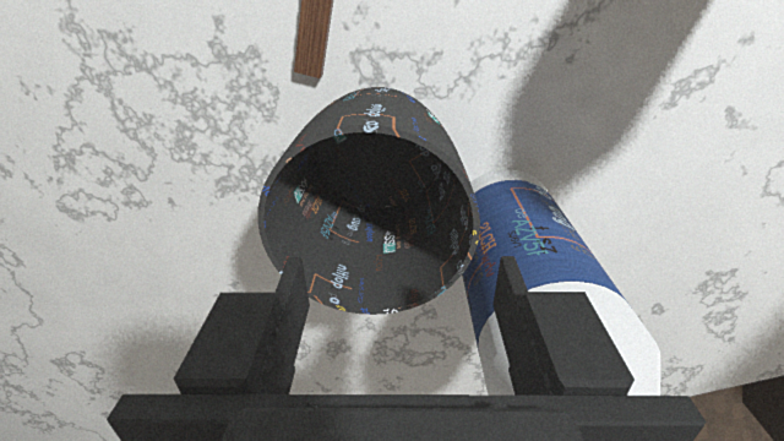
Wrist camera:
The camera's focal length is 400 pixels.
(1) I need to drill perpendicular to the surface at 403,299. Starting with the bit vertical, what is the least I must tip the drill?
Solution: 89°
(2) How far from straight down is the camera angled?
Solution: 31°
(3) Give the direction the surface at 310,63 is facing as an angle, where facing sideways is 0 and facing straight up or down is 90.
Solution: 90°
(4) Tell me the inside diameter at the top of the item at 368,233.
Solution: 8.2 cm
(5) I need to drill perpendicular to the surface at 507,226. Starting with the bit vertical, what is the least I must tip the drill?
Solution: 90°
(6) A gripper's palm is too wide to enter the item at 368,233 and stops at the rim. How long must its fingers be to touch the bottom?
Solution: 8.5 cm
